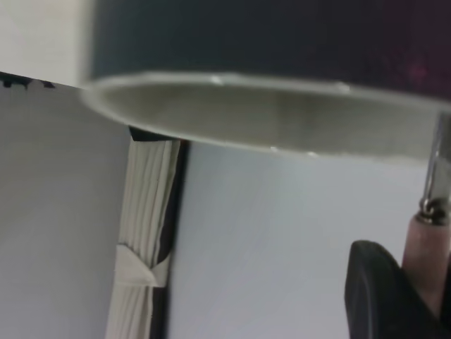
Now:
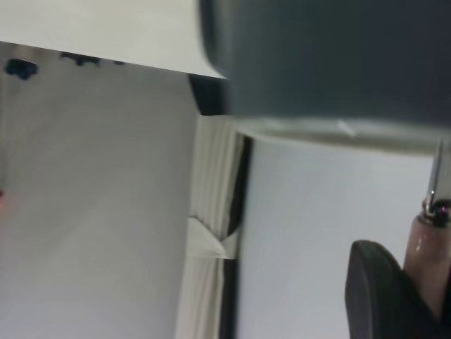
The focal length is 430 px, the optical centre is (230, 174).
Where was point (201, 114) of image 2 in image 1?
[134, 139]
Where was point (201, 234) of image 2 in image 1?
[131, 261]
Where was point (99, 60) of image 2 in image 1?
[27, 81]
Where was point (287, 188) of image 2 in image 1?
[217, 213]
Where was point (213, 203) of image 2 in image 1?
[144, 229]
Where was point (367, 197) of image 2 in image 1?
[290, 220]
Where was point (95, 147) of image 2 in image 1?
[19, 171]
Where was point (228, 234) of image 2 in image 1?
[159, 261]
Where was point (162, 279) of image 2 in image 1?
[87, 310]
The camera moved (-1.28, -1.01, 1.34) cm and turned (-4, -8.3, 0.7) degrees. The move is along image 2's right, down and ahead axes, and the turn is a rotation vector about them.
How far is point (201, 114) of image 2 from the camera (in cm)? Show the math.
Match in image 1: (134, 139)
Lens distortion: small
Without the rotation = (134, 139) rotated by (4, 8.3, -0.7) degrees = (197, 110)
Disparity in x = 197 - 201 = -4 px, too small to triangulate
Depth ~ 113.0 cm
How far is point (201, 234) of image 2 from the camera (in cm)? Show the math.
Match in image 1: (131, 261)
Lens distortion: small
Without the rotation = (131, 261) rotated by (4, 8.3, -0.7) degrees = (197, 229)
Disparity in y = 229 - 234 = -5 px, too small to triangulate
Depth ~ 116.0 cm
